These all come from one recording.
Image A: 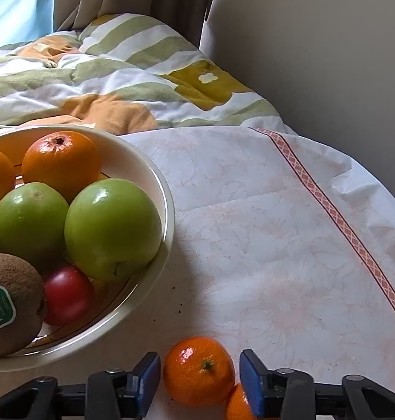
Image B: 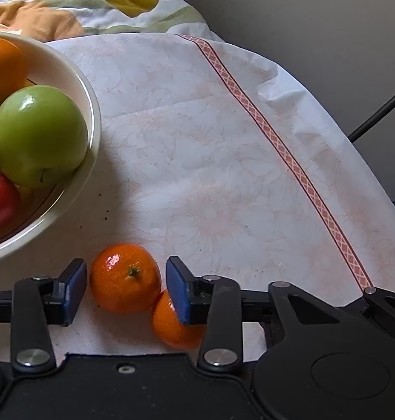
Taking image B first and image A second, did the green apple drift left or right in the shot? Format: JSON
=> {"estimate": "right"}
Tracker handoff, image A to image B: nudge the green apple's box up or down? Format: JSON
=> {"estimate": "up"}
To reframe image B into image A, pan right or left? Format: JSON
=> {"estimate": "left"}
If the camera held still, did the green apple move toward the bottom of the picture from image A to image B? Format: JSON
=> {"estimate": "no"}
